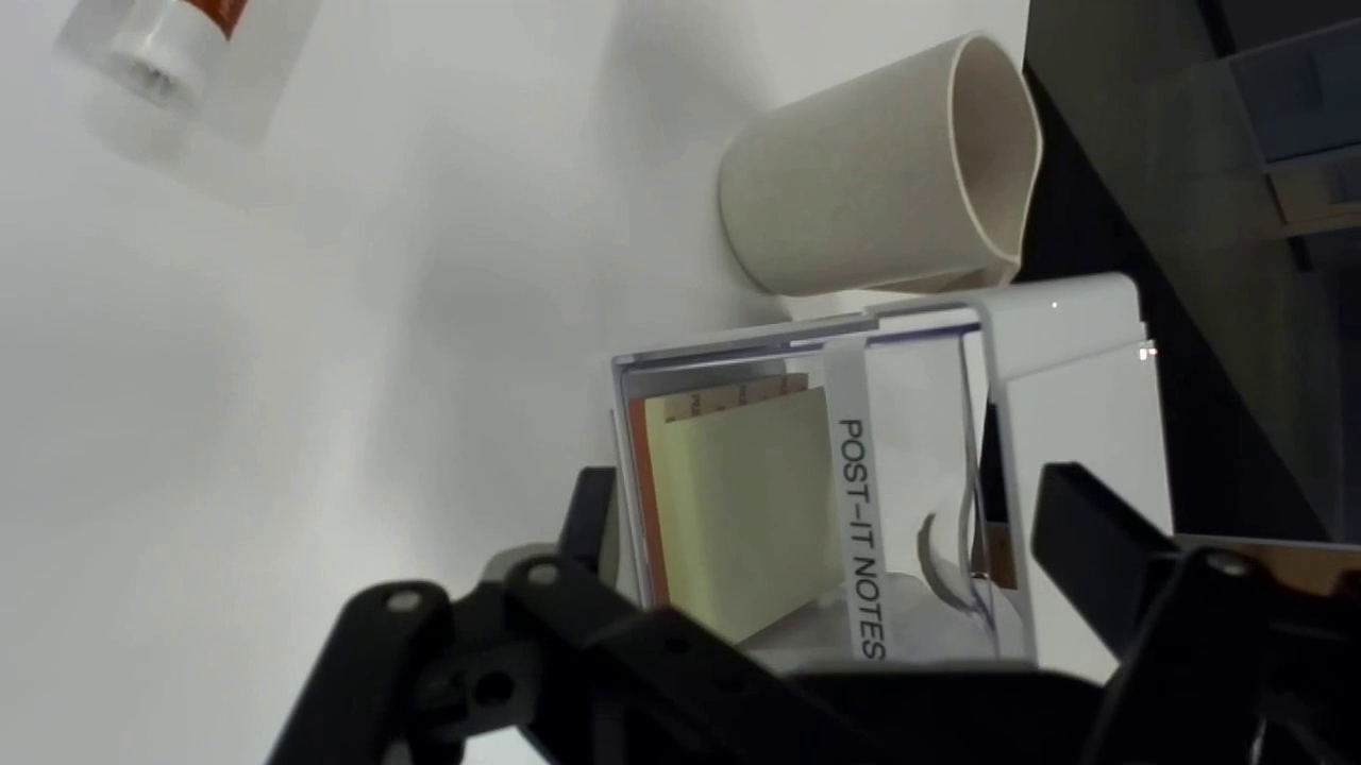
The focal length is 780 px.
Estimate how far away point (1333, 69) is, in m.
3.965
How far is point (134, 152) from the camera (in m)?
0.176
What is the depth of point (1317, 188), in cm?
437.6
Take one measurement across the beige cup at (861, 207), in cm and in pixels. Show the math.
Real size ~ 12.3 cm
Endpoints: (737, 257), (1040, 136)
Size in pixels = sqrt((1040 - 737)**2 + (257 - 136)**2) = 326 px
